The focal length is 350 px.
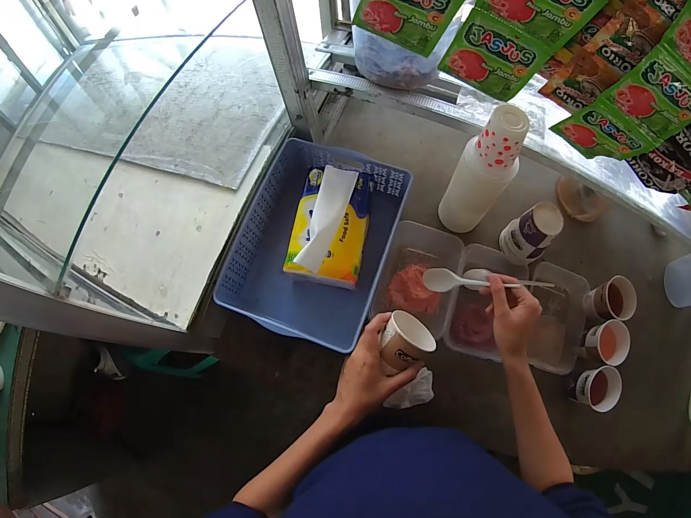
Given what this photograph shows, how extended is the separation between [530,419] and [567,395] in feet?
0.677

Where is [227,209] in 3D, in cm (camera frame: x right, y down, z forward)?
(-17.4, -7.3, 48.2)

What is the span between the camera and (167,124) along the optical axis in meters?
0.543

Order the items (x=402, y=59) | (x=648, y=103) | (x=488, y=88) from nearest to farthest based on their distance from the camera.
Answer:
(x=648, y=103) < (x=488, y=88) < (x=402, y=59)

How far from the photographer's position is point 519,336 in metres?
0.380

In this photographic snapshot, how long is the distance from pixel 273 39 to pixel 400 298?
1.344 ft

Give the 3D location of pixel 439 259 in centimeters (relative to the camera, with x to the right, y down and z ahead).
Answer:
(15.1, 0.0, 54.1)

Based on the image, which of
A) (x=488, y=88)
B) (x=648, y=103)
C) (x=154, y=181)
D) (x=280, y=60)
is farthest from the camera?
(x=154, y=181)

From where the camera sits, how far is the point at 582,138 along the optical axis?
24.6 cm

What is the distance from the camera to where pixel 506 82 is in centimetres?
24.8

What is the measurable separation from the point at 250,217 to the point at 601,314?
1.930 feet

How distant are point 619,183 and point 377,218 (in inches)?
16.13

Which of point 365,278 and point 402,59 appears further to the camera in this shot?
point 365,278

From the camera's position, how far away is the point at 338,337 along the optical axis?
0.501 metres

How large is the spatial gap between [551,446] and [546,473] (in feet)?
0.123

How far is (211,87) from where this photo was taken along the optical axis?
0.559 meters

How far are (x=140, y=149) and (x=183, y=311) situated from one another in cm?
32.7

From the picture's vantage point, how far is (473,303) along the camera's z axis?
1.704 feet

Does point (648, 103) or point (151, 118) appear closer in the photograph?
point (648, 103)

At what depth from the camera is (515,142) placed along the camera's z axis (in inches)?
12.77

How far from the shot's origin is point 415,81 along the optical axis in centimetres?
42.5

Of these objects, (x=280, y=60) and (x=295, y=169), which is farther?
(x=295, y=169)

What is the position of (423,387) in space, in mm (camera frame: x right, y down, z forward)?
(115, 193, 481)
